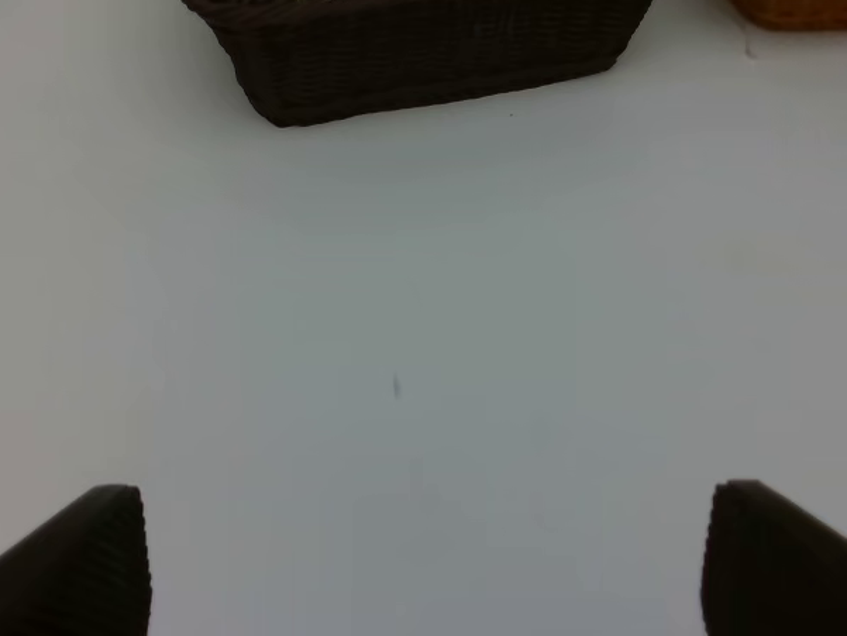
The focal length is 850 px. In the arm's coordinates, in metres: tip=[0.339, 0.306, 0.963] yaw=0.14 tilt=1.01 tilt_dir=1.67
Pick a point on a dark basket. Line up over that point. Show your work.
Dark basket: pixel (423, 43)
Where the gripper would land: below the picture
Error right in the picture: about 0.023 m
Error up in the picture: about 0.354 m
Picture right, in the arm's axes = (cos(yaw), sin(yaw)) = (cos(0.14), sin(0.14)) = (0.990, 0.140)
Picture up, in the arm's axes = (-sin(yaw), cos(yaw)) = (-0.140, 0.990)
Move = error right * picture right + error up * picture up = 0.023 * (0.990, 0.140) + 0.354 * (-0.140, 0.990) = (-0.027, 0.354) m
Target = tip + move = (0.339, 0.306) + (-0.027, 0.354) = (0.312, 0.660) m
Length of the move = sqrt((-0.027)^2 + 0.354^2) = 0.355 m
Already lined up (within 0.02 m)? 0.355 >= 0.02, so no
